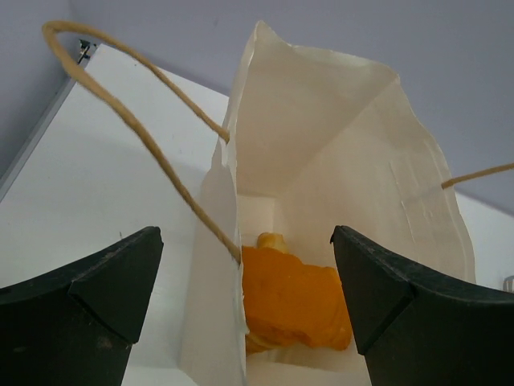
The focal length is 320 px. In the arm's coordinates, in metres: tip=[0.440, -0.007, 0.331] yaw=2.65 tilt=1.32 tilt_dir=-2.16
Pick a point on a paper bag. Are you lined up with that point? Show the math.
Paper bag: at (329, 149)
Going straight down, the gripper lands at: (178, 299)
Error right in the image ≈ 0.130 m
Error up in the image ≈ 0.141 m
Image right, in the arm's axes = (cos(yaw), sin(yaw)) = (cos(2.65), sin(2.65)) = (-0.882, 0.472)
Image up, in the arm's axes = (-sin(yaw), cos(yaw)) = (-0.472, -0.882)
Move = error right * image right + error up * image up = 0.130 * (-0.882, 0.472) + 0.141 * (-0.472, -0.882) = (-0.181, -0.063) m
New position = tip + move = (0.440, -0.007) + (-0.181, -0.063) = (0.259, -0.070) m
Length of the move = sqrt((-0.181)^2 + (-0.063)^2) = 0.192 m
Lined up (within 0.02 m)? 0.192 >= 0.02, so no
